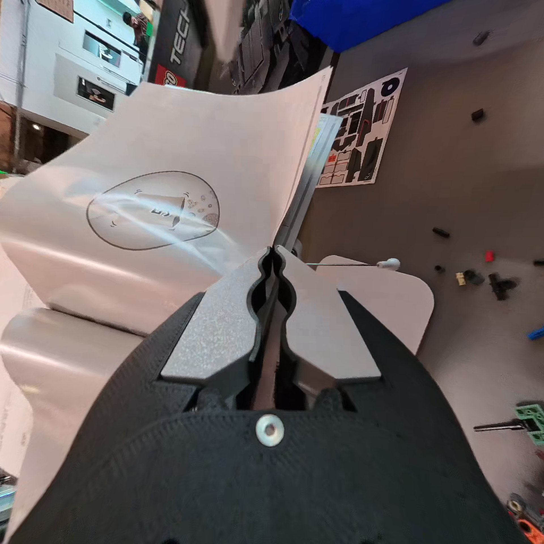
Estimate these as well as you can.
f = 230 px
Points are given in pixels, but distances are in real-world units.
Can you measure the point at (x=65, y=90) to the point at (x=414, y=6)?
about 759 centimetres
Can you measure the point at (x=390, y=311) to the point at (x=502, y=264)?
about 11 centimetres
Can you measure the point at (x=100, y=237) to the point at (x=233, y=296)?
about 11 centimetres
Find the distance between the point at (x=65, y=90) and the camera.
about 499 centimetres
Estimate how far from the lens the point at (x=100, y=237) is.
about 15 centimetres
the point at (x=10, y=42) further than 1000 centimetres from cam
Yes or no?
no
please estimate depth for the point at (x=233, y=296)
about 9 centimetres
